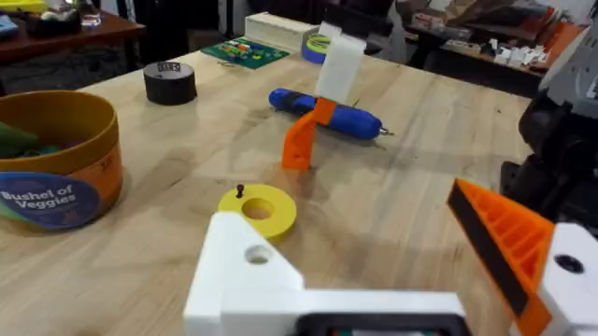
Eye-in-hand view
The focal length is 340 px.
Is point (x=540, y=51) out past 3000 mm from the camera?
No.

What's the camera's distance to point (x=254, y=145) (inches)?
20.7 in.

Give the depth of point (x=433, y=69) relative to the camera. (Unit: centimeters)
195.6 cm.

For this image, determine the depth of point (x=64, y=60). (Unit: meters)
2.927 m.

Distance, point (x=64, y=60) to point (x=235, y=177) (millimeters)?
3270 mm.

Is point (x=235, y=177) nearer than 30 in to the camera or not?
Yes.

